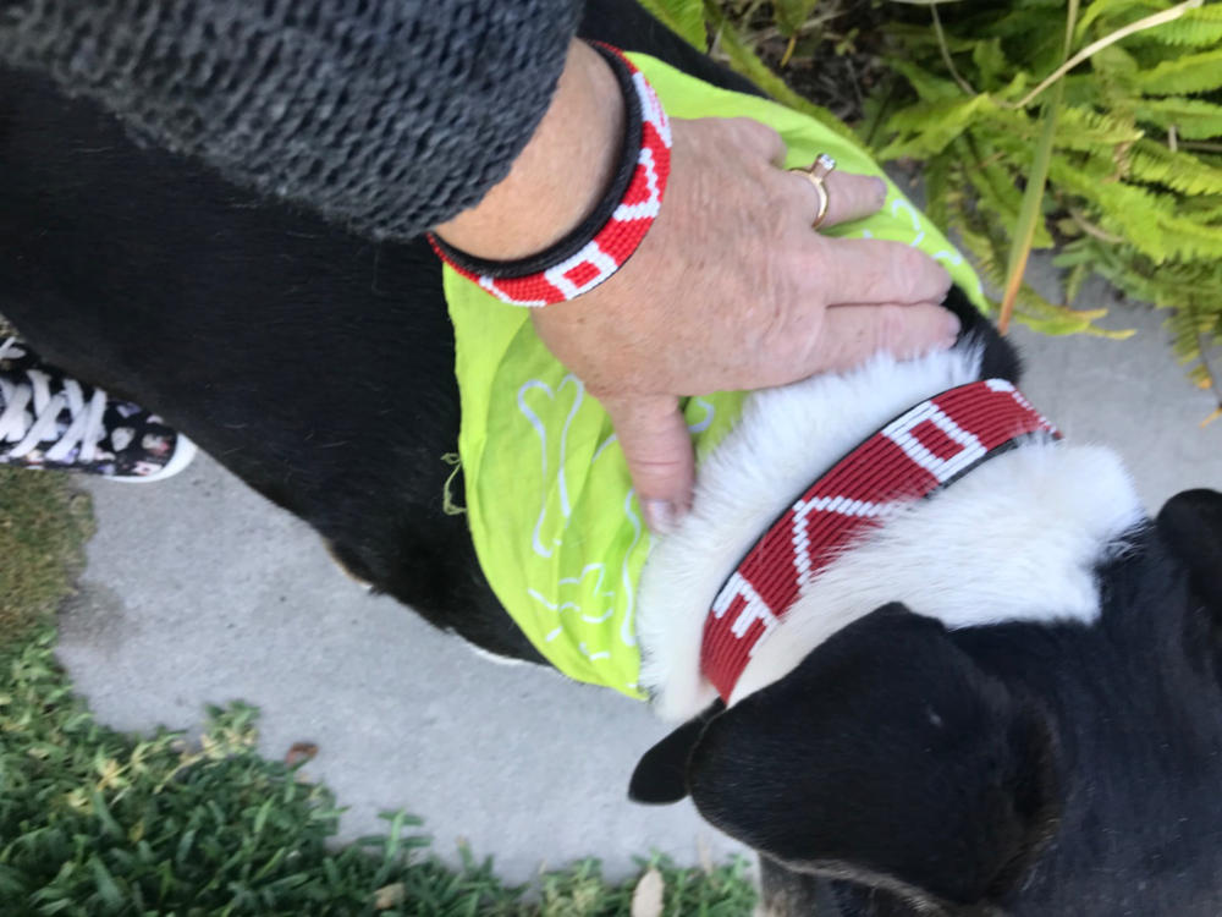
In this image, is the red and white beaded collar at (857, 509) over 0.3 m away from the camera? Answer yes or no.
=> Yes.
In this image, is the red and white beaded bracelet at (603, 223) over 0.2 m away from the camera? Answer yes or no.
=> Yes.
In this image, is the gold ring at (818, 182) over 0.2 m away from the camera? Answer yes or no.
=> Yes.
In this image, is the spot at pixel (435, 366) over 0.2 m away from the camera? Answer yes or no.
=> Yes.
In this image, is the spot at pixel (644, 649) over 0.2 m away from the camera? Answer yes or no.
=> Yes.
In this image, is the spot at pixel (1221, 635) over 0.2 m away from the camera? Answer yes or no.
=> Yes.
